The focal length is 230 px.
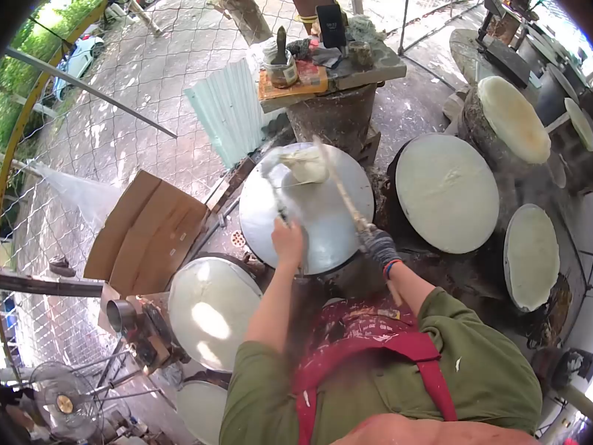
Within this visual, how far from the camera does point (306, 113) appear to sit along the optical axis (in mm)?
722

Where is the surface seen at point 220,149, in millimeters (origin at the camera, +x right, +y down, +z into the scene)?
(-424, -413, 1191)

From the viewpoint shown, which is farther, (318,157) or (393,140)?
(393,140)

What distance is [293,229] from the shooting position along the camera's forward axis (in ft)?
1.704

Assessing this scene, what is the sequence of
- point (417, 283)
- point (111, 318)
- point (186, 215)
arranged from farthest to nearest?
point (186, 215) → point (111, 318) → point (417, 283)

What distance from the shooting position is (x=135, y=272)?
51.10 inches

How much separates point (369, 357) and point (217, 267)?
53.3 cm

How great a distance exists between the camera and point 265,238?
2.103 feet

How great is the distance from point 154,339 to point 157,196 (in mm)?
804

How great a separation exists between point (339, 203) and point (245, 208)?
0.911 feet

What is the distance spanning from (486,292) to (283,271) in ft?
2.978

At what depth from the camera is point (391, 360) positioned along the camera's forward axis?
0.765 feet

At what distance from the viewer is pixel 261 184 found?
679 mm

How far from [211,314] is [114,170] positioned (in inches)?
100.21

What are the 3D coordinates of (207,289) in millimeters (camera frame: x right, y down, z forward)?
(-279, 205, 652)

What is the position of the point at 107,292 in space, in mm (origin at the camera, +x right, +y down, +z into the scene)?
(-1200, 414, 1024)

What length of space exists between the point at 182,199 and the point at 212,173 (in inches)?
19.80

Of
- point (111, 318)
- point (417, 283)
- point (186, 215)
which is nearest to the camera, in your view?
point (417, 283)

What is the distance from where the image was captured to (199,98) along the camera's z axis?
28.70 inches

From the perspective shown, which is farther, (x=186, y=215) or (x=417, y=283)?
(x=186, y=215)

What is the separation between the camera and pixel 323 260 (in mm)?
624

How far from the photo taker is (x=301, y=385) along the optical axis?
0.261m

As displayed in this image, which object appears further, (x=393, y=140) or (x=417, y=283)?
(x=393, y=140)
